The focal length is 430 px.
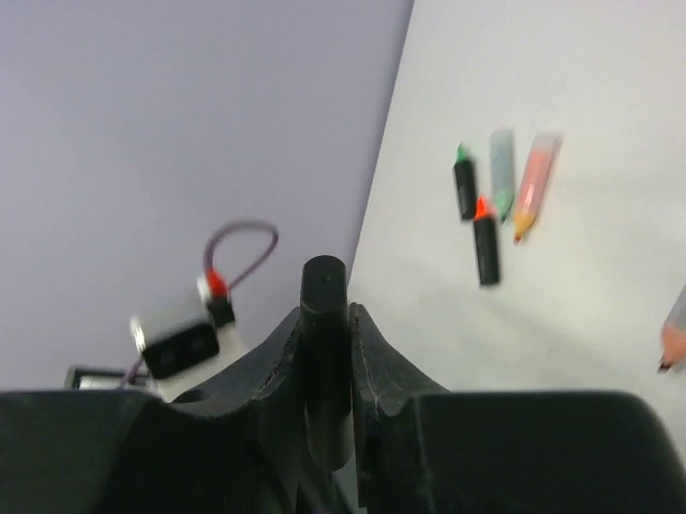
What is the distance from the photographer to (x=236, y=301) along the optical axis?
2.605 feet

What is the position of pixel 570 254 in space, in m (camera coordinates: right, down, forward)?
(0.186, -0.005, 0.346)

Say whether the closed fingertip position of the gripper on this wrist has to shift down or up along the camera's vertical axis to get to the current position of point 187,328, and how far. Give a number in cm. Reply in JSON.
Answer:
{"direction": "down", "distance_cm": 2.0}

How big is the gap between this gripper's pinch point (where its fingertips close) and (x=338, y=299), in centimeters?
4.1

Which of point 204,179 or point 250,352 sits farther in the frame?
point 204,179

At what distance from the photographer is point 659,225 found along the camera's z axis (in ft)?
0.921

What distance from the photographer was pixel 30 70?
0.614 m

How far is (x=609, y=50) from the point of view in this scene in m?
0.340

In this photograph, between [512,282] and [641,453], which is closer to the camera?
[641,453]

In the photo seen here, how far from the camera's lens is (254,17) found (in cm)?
68.5

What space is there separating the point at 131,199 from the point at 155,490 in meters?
0.757

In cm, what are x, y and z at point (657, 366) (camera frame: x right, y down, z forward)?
(20.0, 6.8, 26.8)

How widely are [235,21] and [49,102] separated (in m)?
0.309

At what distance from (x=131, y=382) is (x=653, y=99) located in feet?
2.048

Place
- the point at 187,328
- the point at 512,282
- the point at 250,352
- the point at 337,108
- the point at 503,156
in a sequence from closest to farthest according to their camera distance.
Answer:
the point at 250,352 < the point at 187,328 < the point at 512,282 < the point at 503,156 < the point at 337,108

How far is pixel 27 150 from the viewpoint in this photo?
0.636 m

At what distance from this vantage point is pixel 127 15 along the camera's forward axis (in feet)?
2.082

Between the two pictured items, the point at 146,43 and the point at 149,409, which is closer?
the point at 149,409

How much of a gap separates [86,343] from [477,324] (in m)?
0.661

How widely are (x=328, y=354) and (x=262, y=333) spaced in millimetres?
739

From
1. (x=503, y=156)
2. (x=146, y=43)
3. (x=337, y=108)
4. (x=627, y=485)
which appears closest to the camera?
(x=627, y=485)

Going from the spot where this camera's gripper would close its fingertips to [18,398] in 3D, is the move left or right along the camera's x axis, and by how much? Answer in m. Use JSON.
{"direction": "left", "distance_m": 0.021}

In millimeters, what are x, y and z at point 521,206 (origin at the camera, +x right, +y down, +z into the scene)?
(164, -50, 392)

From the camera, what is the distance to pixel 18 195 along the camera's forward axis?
2.121 feet

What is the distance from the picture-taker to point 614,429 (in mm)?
32

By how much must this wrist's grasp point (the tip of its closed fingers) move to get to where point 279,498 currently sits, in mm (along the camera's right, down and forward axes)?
(-6, 22, -77)

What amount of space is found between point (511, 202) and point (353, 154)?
1.387 ft
